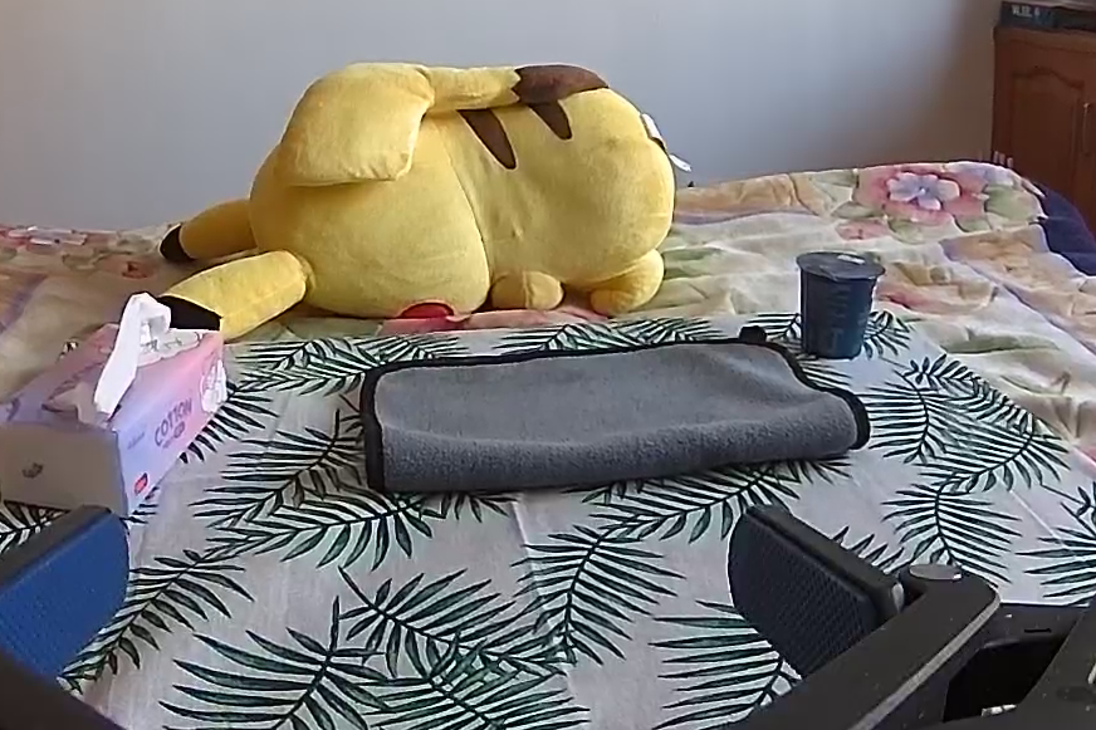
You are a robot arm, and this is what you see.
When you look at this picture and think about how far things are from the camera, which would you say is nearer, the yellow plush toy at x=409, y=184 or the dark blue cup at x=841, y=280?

The dark blue cup sits closer.

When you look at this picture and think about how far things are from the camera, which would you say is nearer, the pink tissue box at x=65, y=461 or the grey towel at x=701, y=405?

The pink tissue box sits closer.

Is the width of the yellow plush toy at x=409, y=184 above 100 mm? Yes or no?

yes

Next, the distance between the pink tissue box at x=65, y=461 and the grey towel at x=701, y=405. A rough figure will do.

Best guess: 37 cm.

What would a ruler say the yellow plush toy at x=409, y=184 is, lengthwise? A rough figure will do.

Maybe 44 cm.

